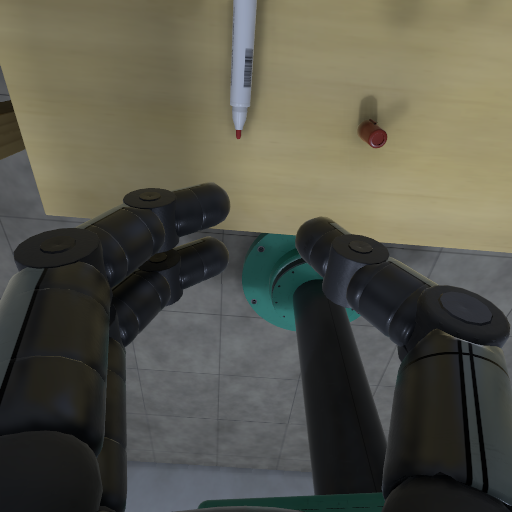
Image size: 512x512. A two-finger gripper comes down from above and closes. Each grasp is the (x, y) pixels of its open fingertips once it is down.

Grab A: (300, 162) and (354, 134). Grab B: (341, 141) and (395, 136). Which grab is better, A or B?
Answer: B

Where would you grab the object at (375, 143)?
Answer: [[352, 150], [386, 109]]

